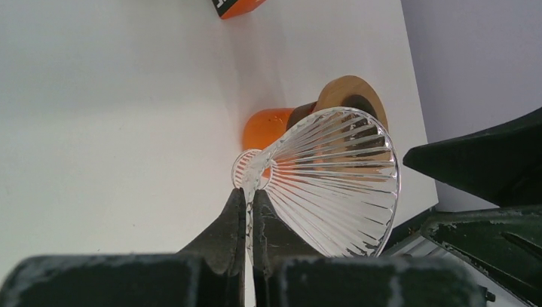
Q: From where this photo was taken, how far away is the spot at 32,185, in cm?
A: It's 26 cm away.
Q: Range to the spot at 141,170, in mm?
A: It's 319 mm away.
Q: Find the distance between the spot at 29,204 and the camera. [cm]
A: The camera is 26 cm from the spot at 29,204.
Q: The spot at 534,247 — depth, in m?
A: About 0.16 m.
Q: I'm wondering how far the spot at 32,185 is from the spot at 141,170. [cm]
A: Roughly 9 cm.
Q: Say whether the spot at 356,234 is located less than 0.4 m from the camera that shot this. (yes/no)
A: yes
